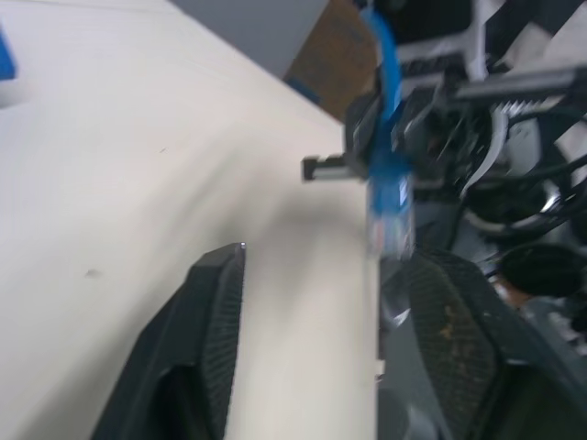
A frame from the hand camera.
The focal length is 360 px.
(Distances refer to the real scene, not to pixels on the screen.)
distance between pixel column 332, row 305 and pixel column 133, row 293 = 13 centimetres
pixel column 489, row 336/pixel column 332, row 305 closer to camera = Pixel column 489, row 336
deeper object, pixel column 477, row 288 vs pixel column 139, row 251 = Pixel column 139, row 251
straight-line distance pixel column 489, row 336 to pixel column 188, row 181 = 23 centimetres
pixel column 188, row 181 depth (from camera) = 25 centimetres
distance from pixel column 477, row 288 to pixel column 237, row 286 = 5 centimetres
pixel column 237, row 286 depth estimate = 8 centimetres
